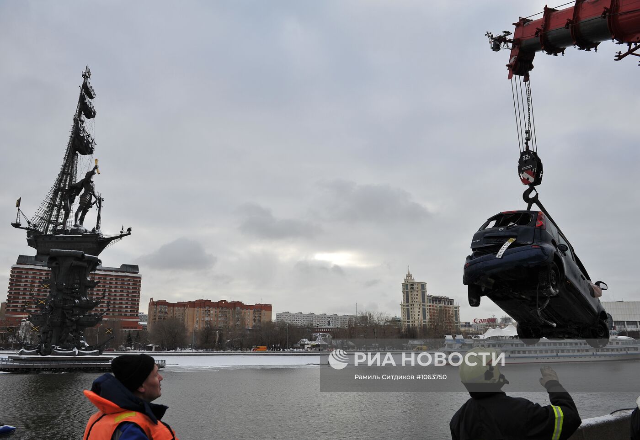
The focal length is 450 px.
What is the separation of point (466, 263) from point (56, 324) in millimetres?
57267

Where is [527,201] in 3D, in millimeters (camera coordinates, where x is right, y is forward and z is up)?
(5000, 10773, 452)

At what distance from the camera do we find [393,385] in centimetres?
4722

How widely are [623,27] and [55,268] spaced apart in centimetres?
5947

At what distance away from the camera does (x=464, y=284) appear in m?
8.70

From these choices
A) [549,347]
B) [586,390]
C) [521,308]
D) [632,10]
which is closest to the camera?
[521,308]

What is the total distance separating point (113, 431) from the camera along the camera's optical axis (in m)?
3.07

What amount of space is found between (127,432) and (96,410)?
94.6ft

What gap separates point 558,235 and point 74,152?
72201 millimetres

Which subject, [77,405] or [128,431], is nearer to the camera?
[128,431]

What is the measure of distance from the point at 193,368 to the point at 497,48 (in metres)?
60.1

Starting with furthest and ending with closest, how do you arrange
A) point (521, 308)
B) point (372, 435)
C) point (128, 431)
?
point (372, 435) → point (521, 308) → point (128, 431)

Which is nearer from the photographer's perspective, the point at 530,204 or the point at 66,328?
the point at 530,204

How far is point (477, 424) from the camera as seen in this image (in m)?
3.76

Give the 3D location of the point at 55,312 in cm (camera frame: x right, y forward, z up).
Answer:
(-3164, 5344, -1105)

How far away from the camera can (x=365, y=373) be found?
66625mm

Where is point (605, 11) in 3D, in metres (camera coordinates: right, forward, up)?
(8.82, 13.80, 6.45)

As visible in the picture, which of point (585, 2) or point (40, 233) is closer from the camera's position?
point (585, 2)

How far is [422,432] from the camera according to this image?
71.4 ft

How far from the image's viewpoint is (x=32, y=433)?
18.7 meters

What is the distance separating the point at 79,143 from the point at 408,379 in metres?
57.7

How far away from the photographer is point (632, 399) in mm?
34375

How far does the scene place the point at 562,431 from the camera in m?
3.56
